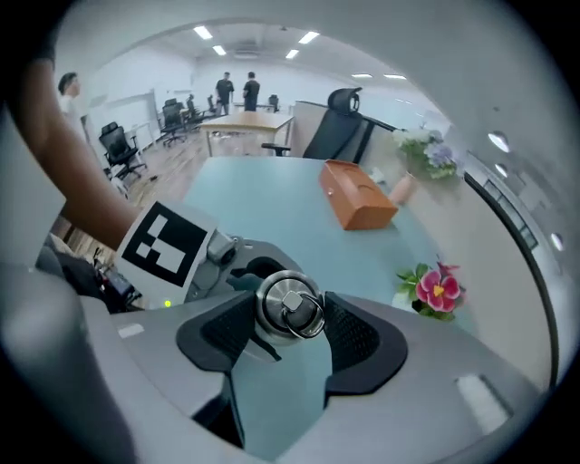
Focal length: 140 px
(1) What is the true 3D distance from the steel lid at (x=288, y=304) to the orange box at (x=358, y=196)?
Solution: 323 millimetres
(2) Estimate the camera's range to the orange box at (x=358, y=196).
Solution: 324 millimetres
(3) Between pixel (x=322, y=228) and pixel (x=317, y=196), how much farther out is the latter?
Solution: 88 millimetres
